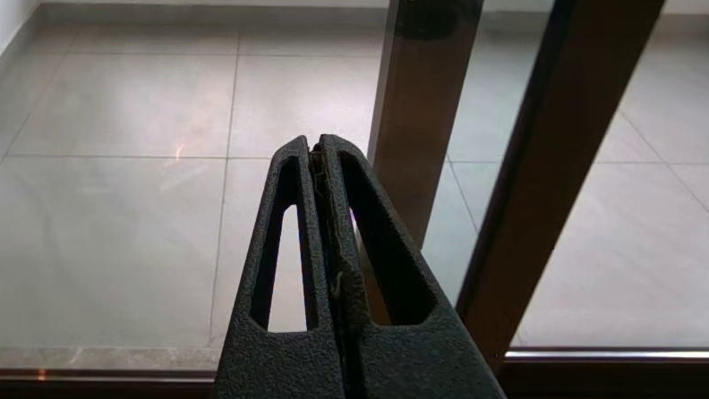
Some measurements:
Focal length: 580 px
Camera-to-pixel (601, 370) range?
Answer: 96.6 cm.
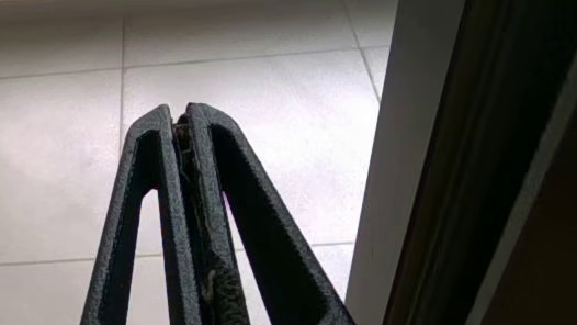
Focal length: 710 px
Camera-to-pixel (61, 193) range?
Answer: 143.7 cm.
